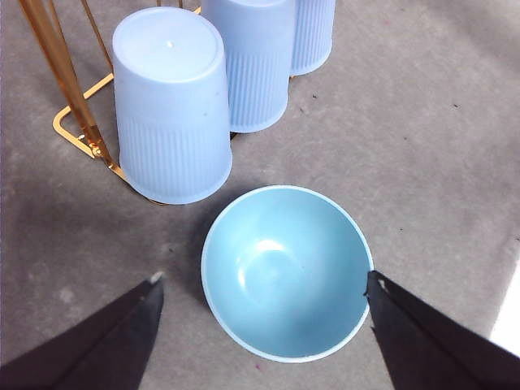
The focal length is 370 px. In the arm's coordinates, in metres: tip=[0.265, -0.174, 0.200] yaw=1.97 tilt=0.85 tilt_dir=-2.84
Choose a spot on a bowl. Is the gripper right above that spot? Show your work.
Bowl: at (286, 266)
Spot straight below the gripper: (246, 337)
Error right in the picture ≈ 0.034 m
Error up in the picture ≈ 0.060 m
Picture right, in the arm's axes = (cos(yaw), sin(yaw)) = (cos(1.97), sin(1.97)) = (-0.389, 0.921)
Picture up, in the arm's axes = (-sin(yaw), cos(yaw)) = (-0.921, -0.389)
Move = error right × picture right + error up × picture up = 0.034 × (-0.389, 0.921) + 0.060 × (-0.921, -0.389) = (-0.068, 0.008) m
Goal = tip + move = (0.265, -0.174) + (-0.068, 0.008) = (0.197, -0.166) m
Distance to move = √((-0.068)² + 0.008²) = 0.068 m
Lined up (within 0.02 m)? 0.068 ≥ 0.02, so no
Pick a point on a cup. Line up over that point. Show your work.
Cup: at (171, 83)
Spot straight below the gripper: (246, 337)
Error right in the picture ≈ -0.046 m
Error up in the picture ≈ 0.106 m
Picture right, in the arm's axes = (cos(yaw), sin(yaw)) = (cos(1.97), sin(1.97)) = (-0.389, 0.921)
Picture up, in the arm's axes = (-sin(yaw), cos(yaw)) = (-0.921, -0.389)
Move = error right × picture right + error up × picture up = -0.046 × (-0.389, 0.921) + 0.106 × (-0.921, -0.389) = (-0.080, -0.084) m
Goal = tip + move = (0.265, -0.174) + (-0.080, -0.084) = (0.185, -0.258) m
Distance to move = √((-0.080)² + (-0.084)²) = 0.116 m
Lined up before moving (within 0.02 m)? 0.116 ≥ 0.02, so no
